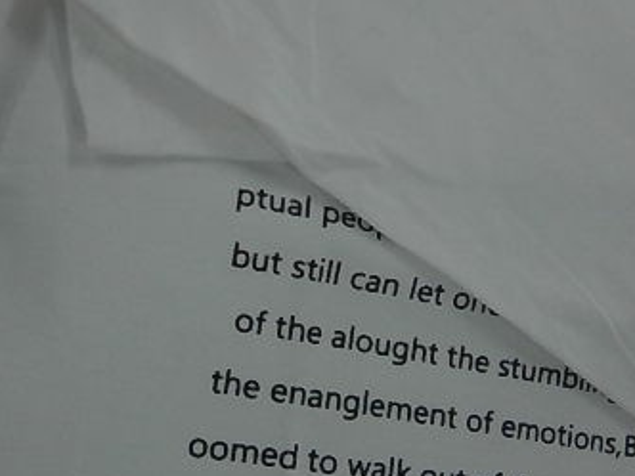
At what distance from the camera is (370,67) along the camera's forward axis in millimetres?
343

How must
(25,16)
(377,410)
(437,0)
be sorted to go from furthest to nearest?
(437,0) > (377,410) > (25,16)

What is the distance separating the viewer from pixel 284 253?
1.057 ft

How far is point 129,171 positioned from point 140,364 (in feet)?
0.22

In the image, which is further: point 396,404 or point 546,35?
point 546,35

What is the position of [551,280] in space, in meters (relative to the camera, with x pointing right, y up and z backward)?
(0.093, -0.017, -0.360)

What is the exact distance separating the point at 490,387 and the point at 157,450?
130 millimetres

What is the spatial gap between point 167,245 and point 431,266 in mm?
102

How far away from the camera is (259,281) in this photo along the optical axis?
31.7 centimetres

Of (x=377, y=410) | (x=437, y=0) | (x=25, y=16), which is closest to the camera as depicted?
(x=25, y=16)

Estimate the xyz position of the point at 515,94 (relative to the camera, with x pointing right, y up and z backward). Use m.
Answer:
(0.080, 0.058, -0.366)

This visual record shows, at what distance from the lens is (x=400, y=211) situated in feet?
1.11

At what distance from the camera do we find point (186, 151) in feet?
1.03

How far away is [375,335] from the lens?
33.2cm

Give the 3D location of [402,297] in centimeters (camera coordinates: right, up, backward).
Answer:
(3.2, -2.2, -33.8)

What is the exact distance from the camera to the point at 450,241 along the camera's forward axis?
346mm

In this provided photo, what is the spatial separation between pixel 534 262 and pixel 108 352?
0.561ft

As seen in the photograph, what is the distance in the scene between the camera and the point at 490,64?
1.195 ft

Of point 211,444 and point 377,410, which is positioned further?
point 377,410

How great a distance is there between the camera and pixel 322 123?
0.33 metres

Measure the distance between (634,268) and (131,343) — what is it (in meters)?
0.21

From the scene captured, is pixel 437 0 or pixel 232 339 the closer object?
pixel 232 339

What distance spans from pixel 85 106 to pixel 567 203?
195mm
